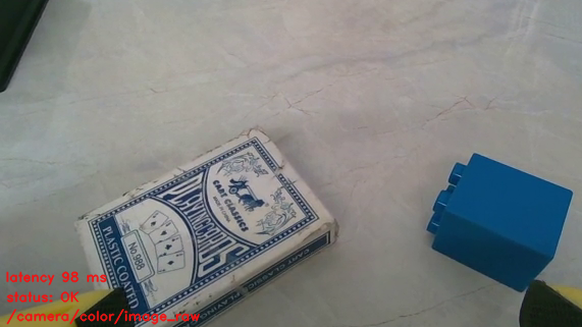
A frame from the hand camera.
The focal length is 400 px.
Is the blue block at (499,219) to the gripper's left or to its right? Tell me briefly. Going by the photo, right.
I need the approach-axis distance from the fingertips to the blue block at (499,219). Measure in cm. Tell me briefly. Roughly 5.2 centimeters.
